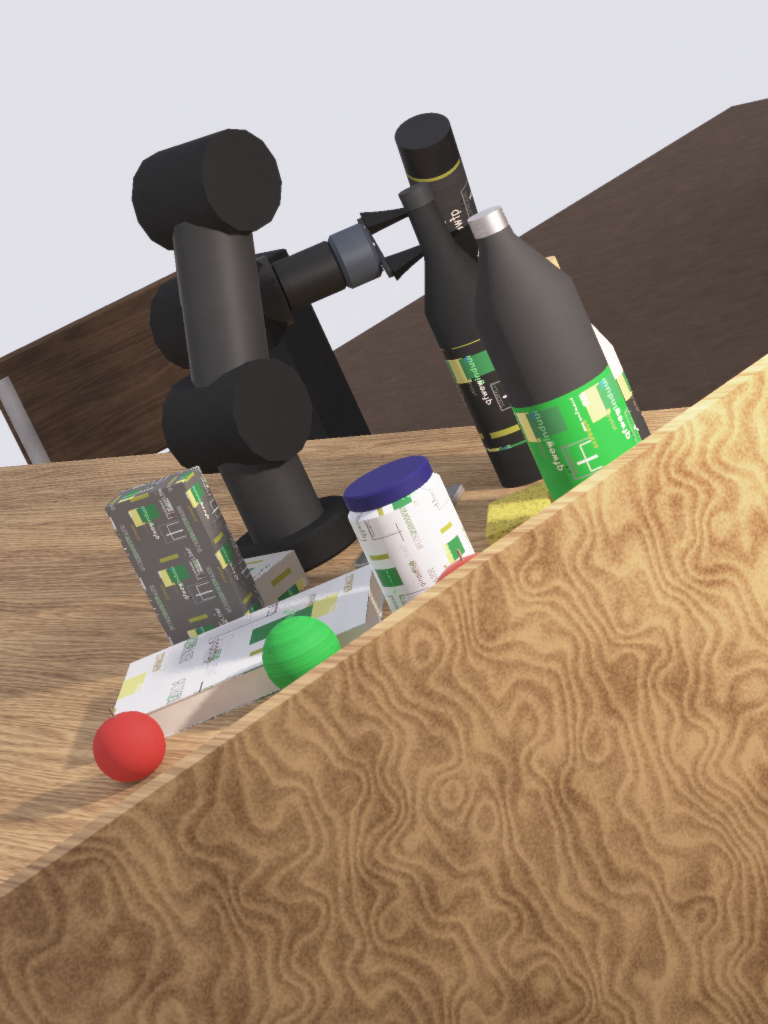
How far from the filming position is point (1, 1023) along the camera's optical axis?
153.2cm

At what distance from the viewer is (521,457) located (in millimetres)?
2579

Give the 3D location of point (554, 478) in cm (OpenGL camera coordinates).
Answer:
(14.1, 2.8, -223.1)

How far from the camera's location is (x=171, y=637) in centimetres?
252.1

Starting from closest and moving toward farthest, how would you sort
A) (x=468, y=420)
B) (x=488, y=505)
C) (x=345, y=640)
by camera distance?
(x=345, y=640), (x=488, y=505), (x=468, y=420)

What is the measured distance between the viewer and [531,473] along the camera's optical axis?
2583 mm

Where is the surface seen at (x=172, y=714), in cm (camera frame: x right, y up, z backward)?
(-18.3, -17.5, -233.4)

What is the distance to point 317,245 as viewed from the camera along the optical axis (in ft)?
9.41

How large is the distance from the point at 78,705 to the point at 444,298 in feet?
1.70

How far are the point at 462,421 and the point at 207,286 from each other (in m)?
3.68

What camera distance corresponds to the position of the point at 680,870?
181.7 centimetres

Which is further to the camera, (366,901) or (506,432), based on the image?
(506,432)

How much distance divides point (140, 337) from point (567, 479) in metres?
2.21

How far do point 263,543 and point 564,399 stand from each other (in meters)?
0.55

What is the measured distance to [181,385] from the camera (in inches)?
104.88

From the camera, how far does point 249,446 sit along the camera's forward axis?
259.1cm

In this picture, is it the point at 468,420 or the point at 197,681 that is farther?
the point at 468,420

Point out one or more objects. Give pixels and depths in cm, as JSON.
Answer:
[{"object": "bottle", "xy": [547, 358], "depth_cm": 218.7}, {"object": "ball", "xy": [297, 648], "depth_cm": 224.2}]
